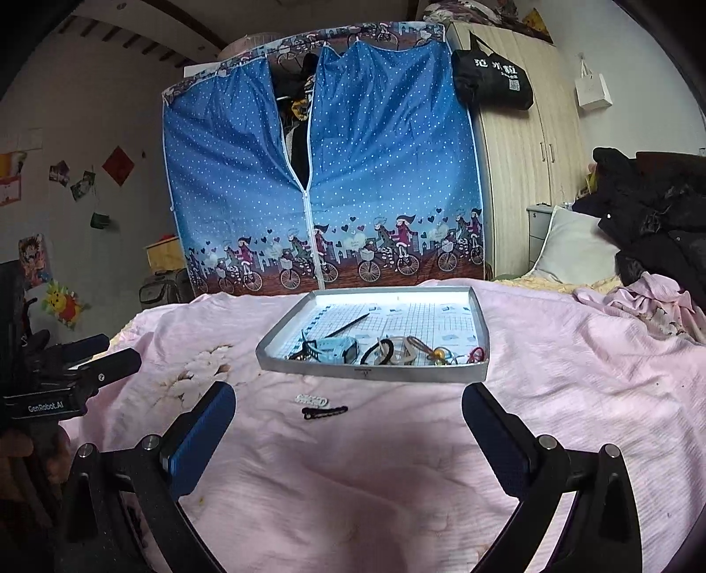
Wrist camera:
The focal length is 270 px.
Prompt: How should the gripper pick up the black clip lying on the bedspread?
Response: pinch it gently across its narrow width

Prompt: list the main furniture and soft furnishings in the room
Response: bed with pink cover, fabric wardrobe, wooden cabinet, pillow

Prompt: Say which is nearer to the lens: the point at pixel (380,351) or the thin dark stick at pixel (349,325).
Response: the point at pixel (380,351)

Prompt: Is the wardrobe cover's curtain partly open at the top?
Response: Yes, there's a gap between the two blue panels.

